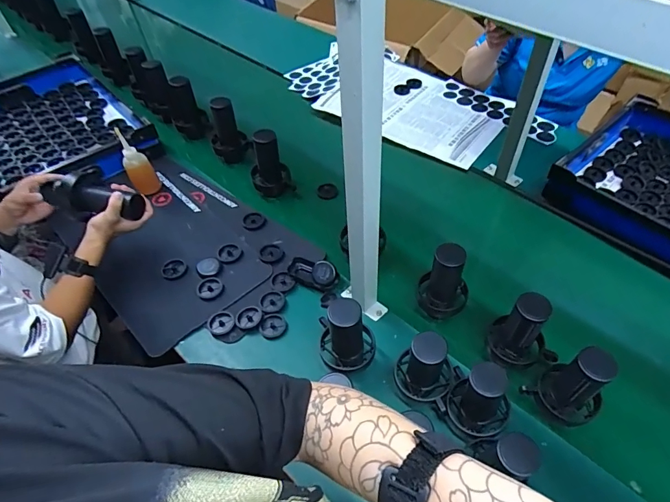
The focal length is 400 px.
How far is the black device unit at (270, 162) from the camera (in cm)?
99.0
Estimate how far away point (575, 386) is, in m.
0.594
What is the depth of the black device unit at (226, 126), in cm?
108.3
